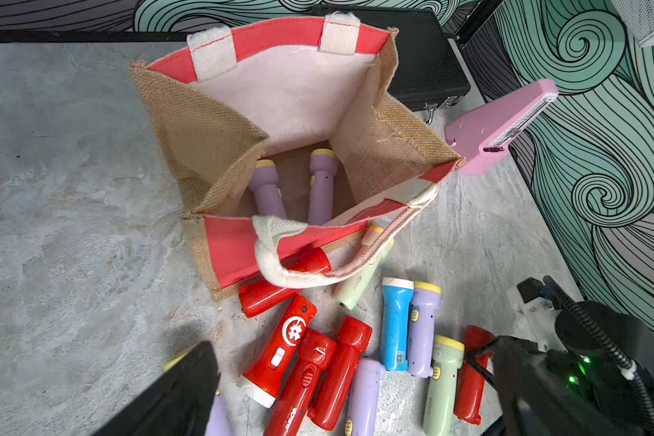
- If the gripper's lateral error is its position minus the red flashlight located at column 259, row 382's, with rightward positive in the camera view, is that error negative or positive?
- positive
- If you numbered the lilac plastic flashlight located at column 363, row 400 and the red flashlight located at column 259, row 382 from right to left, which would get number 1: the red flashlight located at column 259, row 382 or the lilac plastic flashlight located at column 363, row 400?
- the lilac plastic flashlight
